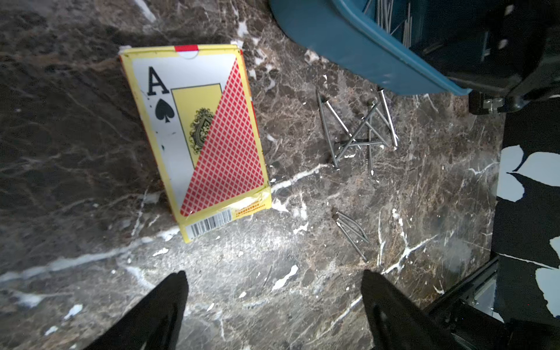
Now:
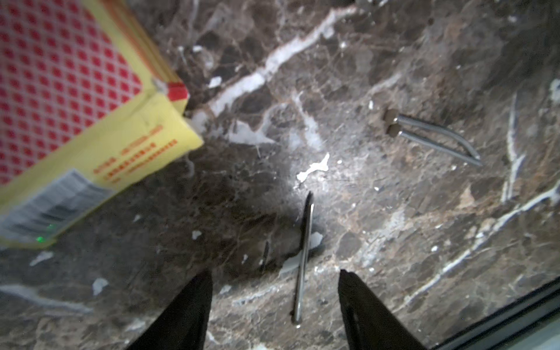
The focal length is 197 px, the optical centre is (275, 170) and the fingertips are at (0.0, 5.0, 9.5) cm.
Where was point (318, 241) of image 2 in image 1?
[295, 271]
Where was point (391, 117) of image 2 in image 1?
[335, 211]
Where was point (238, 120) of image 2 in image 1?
[276, 198]
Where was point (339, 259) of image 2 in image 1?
[303, 285]
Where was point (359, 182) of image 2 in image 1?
[318, 240]
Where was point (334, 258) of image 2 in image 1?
[300, 284]
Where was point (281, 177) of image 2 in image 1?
[287, 230]
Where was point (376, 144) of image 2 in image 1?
[327, 222]
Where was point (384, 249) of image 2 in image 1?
[324, 284]
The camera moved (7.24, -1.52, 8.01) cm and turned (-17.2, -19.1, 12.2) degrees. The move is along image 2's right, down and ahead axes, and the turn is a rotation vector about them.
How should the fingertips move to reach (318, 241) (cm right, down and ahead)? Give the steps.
Same point in image 1: (295, 271)
Lens distortion: small
Without the rotation = (295, 271) rotated by (17.2, 19.1, -12.2) degrees = (376, 198)
Shift in x = 376 − 318 = 58 px
Pixels from centre = 376 − 275 = 101 px
Depth = (focal length × move right − pixels from centre × move ahead) / shift = (197 × 7.24 − 101 × 8.01) / 58 = (1426.28 − 809.01) / 58 = 617.27 / 58 = 10.6 cm
Right of the camera ≈ 2.4 cm
Down from the camera ≈ 3.6 cm
From the fingertips = (right, down, depth) − fingertips = (2.4, 3.6, 10.6) − (0.0, 5.0, 9.5) = (2.4, -1.4, 1.1) cm
Between the fingers? no
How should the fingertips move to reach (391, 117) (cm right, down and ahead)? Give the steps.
Same point in image 1: (335, 211)
Lens distortion: small
Without the rotation = (335, 211) rotated by (17.2, 19.1, -12.2) degrees = (420, 129)
Shift in x = 420 − 391 = 29 px
Pixels from centre = 420 − 275 = 145 px
Depth = (focal length × move right − pixels from centre × move ahead) / shift = (197 × 7.24 − 145 × 8.01) / 29 = (1426.28 − 1161.45) / 29 = 264.83 / 29 = 9.1 cm
Right of the camera ≈ 5.4 cm
Down from the camera ≈ -2.2 cm
From the fingertips = (right, down, depth) − fingertips = (5.4, -2.2, 9.1) − (0.0, 5.0, 9.5) = (5.4, -7.2, -0.4) cm
Between the fingers? no
